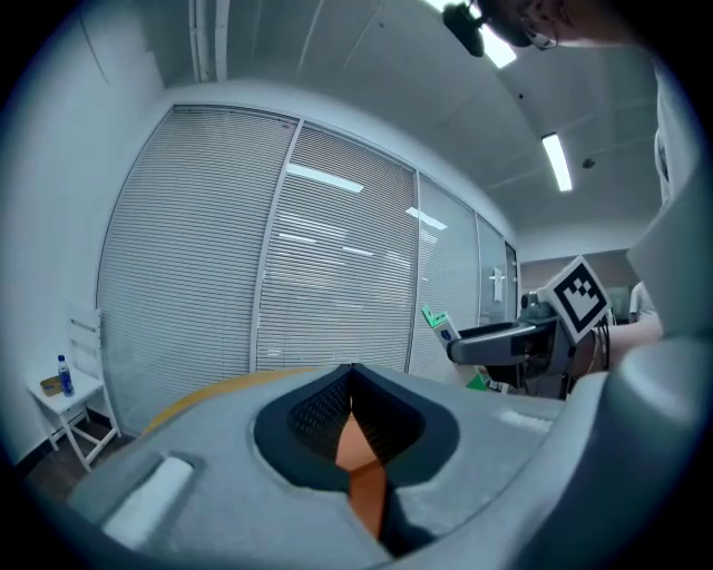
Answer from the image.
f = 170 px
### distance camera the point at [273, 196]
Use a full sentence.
The depth of the point at [273, 196] is 0.873 meters.

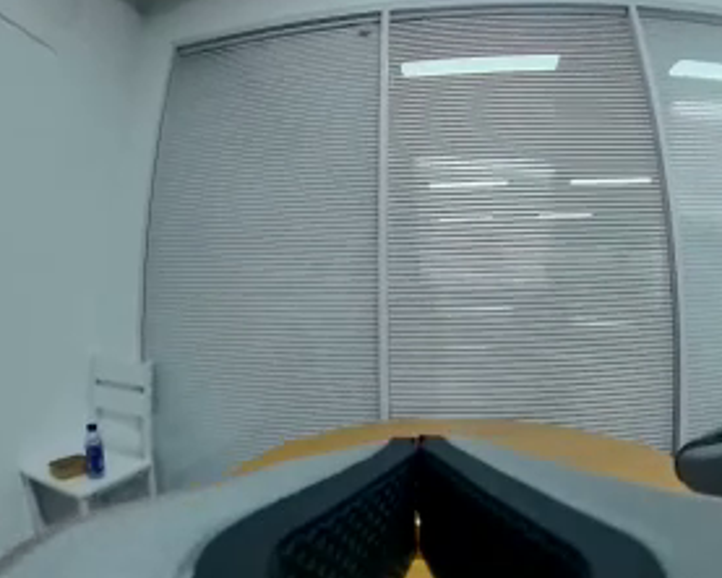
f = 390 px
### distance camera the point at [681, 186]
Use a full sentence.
The depth of the point at [681, 186] is 1.167 meters.

